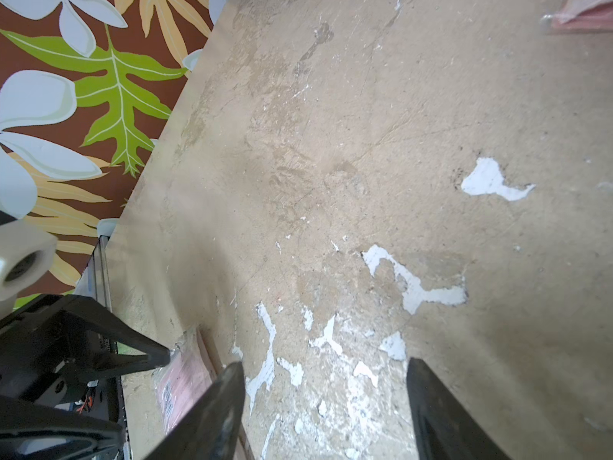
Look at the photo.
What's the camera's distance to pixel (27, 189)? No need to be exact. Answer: Its depth is about 50 cm.
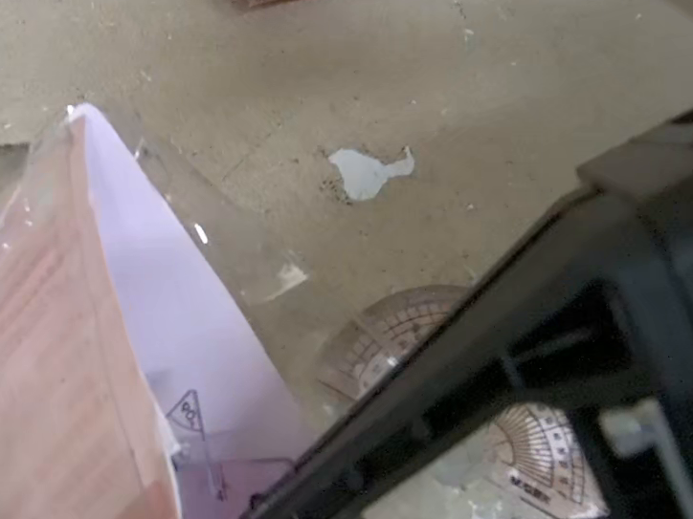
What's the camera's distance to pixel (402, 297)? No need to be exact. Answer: Its depth is about 21 cm.
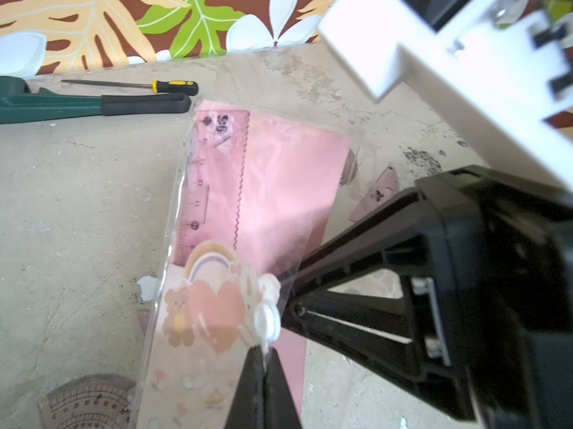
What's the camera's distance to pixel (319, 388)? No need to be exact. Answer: Its depth is about 20 cm.
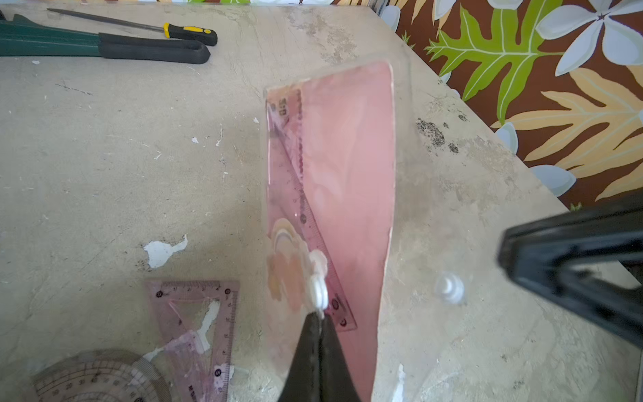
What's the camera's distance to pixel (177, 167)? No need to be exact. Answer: Its depth is about 22 cm.
